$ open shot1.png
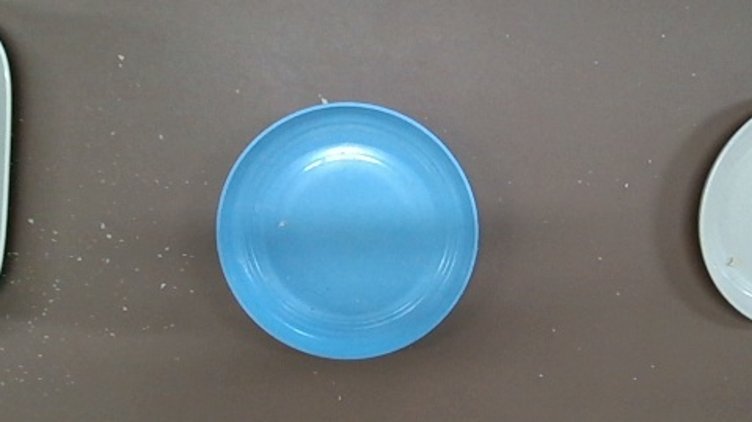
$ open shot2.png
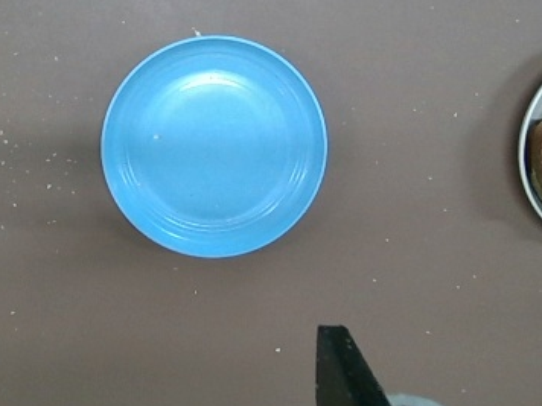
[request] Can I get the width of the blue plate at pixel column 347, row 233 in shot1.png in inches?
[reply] Around 8 inches across.
